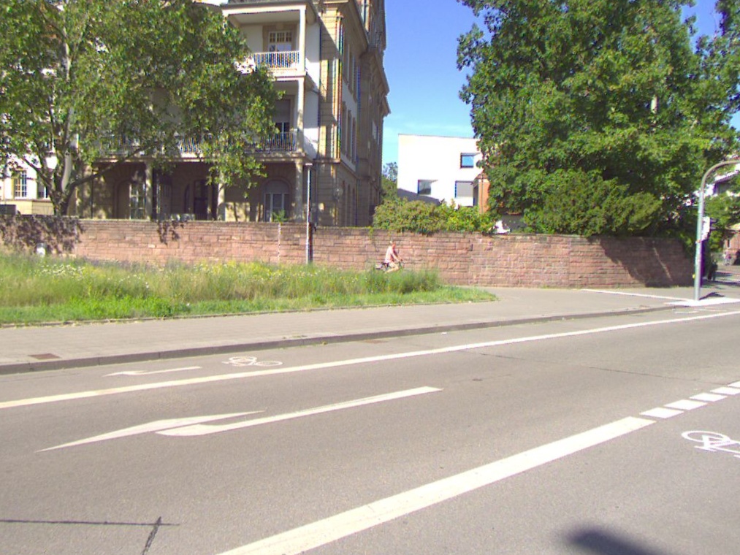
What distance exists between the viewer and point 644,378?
1011 centimetres

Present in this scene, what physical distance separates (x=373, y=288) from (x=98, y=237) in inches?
594

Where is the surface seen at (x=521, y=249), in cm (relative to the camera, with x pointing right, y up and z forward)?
(626, 116, 3263)

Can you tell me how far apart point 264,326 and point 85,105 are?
16.8 m

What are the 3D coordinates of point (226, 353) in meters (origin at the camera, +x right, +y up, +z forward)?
(-2.17, -1.12, 10.81)

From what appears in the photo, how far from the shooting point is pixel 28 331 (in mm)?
10842

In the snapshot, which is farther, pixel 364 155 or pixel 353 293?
pixel 364 155

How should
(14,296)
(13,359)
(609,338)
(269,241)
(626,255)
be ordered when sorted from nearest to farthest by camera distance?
(13,359) < (14,296) < (609,338) < (269,241) < (626,255)

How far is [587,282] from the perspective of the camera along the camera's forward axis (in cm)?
3453

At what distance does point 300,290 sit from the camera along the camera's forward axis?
62.8 feet

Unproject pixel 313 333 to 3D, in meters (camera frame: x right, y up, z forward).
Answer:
(-1.01, -0.96, 12.94)

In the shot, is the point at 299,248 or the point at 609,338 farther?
the point at 299,248

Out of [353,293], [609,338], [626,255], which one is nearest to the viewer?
[609,338]

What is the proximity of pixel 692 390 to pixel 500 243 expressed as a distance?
75.8ft

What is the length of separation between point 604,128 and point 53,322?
2990 centimetres

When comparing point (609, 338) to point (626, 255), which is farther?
point (626, 255)

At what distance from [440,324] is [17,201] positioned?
195 feet

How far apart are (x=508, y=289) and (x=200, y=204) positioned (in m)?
25.2

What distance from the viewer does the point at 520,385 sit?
29.6ft

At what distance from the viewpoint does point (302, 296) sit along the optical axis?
17.9 meters

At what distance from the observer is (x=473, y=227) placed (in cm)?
3175

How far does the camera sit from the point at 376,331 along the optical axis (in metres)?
14.0

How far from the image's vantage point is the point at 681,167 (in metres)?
34.3
